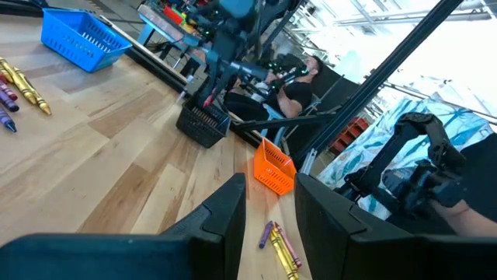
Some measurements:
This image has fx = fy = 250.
Question: What translation of the gripper, in its own frame, lands the fingertips on the red crayon at pixel (276, 225)?
Answer: Right: 4.0 cm, down: 26.6 cm, forward: 30.9 cm.

Question: Given the gripper's current pointing direction, how far ahead of the fingertips is the yellow crayon at pixel (42, 103)?
Answer: 22.2 cm.

Question: How far must the arm move sideways so the gripper is aligned with the black basket at pixel (203, 123)?
Answer: Left: 11.1 cm.

Question: Which way is the yellow crayon at pixel (42, 103), left or right of the gripper jaws?
Answer: Left.

Question: The black basket at pixel (203, 123): how far in front of the fingers, along the direction the hand points?
Answer: 41.2 cm.

